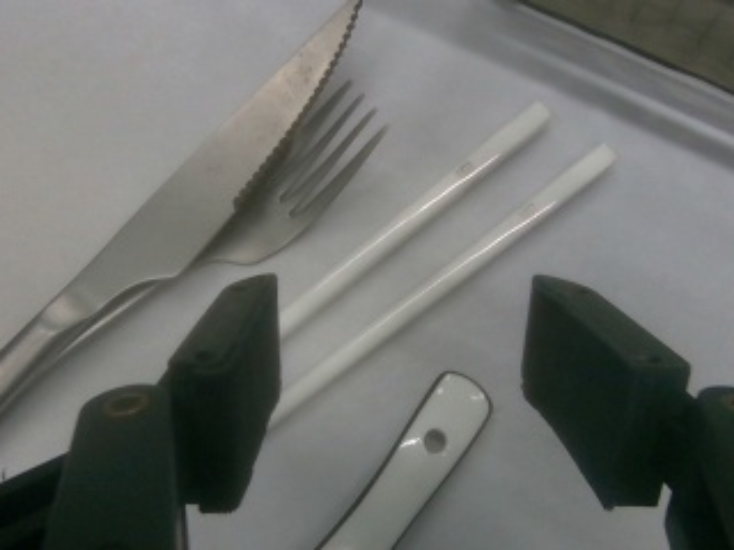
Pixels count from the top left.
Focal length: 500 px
Let me check the distance from the steel knife at <205, 195> to the white ceramic spoon at <423, 441>. Roughly is fine. About 9 cm, straight-line.
How far away does the white ceramic spoon at <423, 441> sit from the point where this was shot? Roughly is fine. Its depth is about 13 cm.
Distance, the spot at <592, 335> to the fork at <322, 156>? Roughly is fine. Just about 11 cm.
I'd like the distance from the camera to the fork at <322, 156>. Roughly is fine. Around 16 cm.
how about the steel knife at <205, 195>, is it farther than 10 cm from the camera Yes.
Measure the straight-line distance from the spot at <35, 182> to the spot at <586, 154>. Roughly is fine. approx 17 cm
farther from camera: the spot at <592, 335> than the spot at <542, 422>? No.
